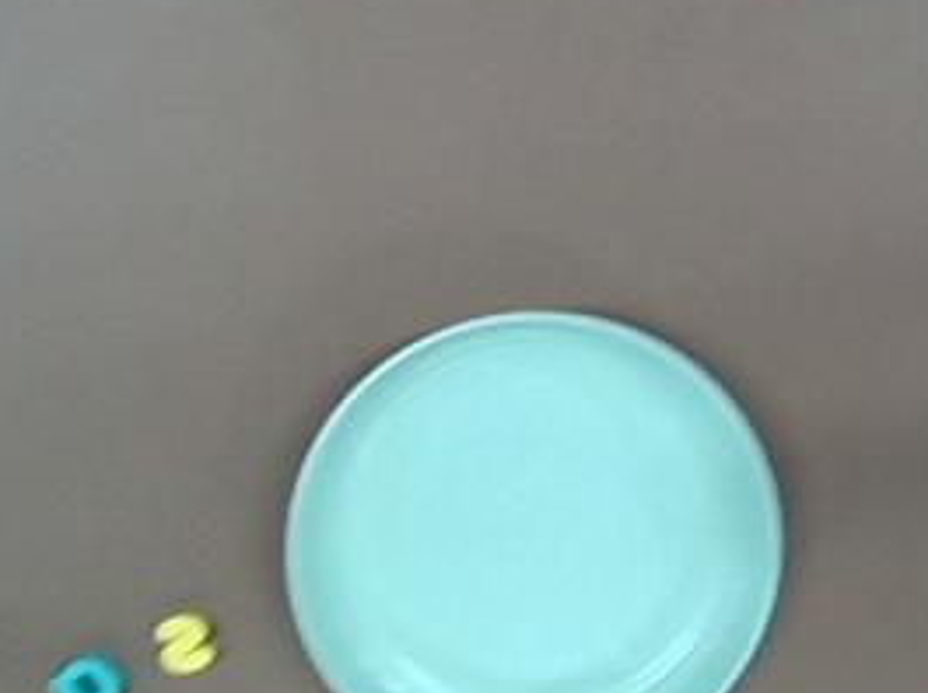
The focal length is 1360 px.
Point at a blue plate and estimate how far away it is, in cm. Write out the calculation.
Pixel: (537, 523)
Edge pixels: (288, 547), (779, 547)
Apparent size = 779 - 288 = 491 px
Actual size ≈ 19.8 cm
Depth = focal length × actual size / apparent size = 1360 × 19.8 / 491 = 54.8 cm
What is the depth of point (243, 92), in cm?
53.9
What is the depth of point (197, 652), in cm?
57.0
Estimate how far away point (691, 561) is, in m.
0.572
